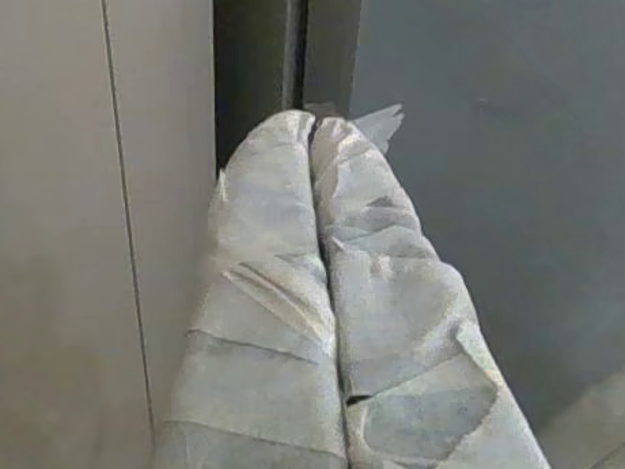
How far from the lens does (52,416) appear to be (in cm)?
61.7

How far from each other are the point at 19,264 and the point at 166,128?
116 mm

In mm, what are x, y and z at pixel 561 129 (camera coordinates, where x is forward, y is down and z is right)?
(673, -79, 184)

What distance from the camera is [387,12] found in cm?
46.0

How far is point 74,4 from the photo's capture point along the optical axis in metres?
0.41

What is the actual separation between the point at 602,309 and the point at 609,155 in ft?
1.04

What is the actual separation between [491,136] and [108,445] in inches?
14.69

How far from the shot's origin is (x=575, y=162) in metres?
0.73

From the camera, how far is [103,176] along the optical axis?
50.0 centimetres

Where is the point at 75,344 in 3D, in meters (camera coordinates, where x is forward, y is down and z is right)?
(0.583, 0.074, -0.159)

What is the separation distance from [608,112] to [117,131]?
40.3 cm

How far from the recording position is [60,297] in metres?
0.54

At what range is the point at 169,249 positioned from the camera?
1.912 ft

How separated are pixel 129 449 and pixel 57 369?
0.508ft

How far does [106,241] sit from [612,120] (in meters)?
0.42

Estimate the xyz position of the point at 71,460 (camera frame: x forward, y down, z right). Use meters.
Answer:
(0.669, 0.173, -0.186)

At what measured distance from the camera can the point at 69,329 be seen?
1.864 ft

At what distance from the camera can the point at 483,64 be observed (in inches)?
21.65
